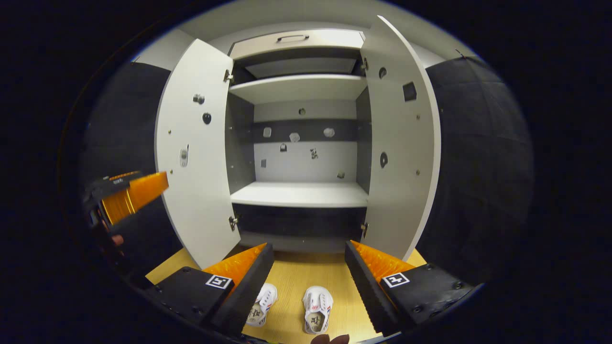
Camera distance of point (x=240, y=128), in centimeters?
54 centimeters
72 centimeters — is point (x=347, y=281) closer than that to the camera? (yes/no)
Yes
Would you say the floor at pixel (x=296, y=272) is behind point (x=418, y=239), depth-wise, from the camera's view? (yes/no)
Yes
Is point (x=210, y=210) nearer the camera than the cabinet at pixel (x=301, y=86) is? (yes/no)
Yes
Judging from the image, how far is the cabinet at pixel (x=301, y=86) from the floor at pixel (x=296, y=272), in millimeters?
760 millimeters
